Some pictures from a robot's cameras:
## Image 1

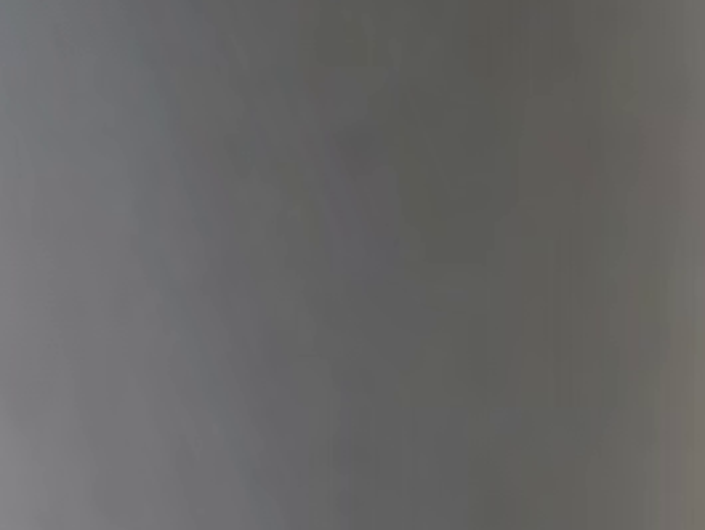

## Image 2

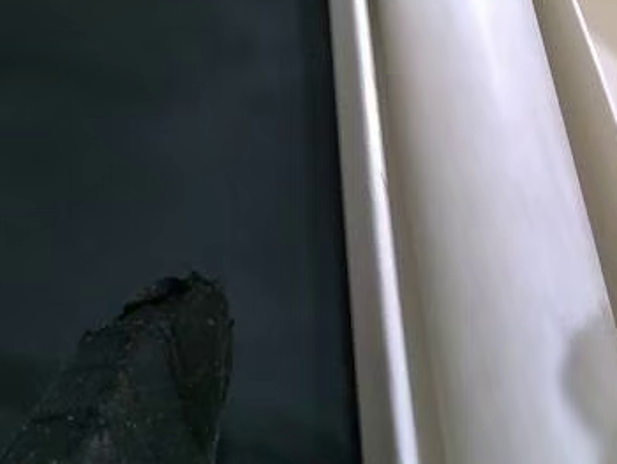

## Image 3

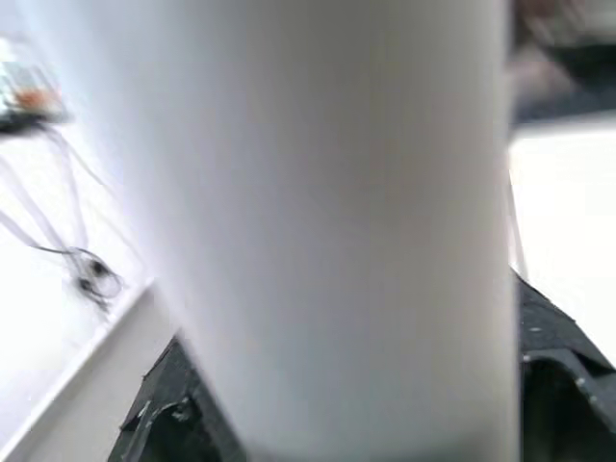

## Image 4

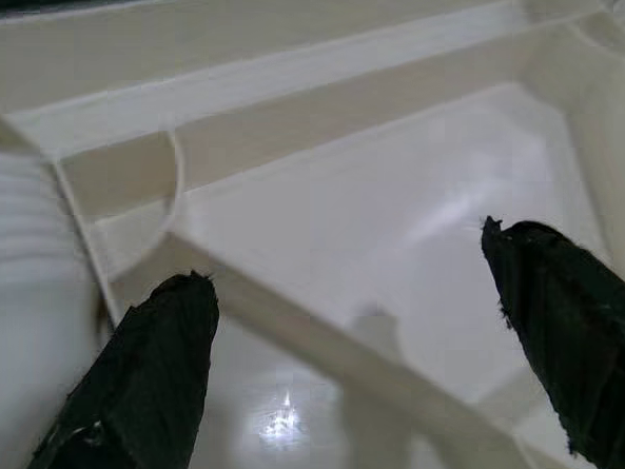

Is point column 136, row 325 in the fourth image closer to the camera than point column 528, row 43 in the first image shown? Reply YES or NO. NO.
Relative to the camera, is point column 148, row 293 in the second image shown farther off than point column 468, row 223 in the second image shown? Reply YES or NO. NO.
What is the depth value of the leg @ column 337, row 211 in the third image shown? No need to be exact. Around 5cm.
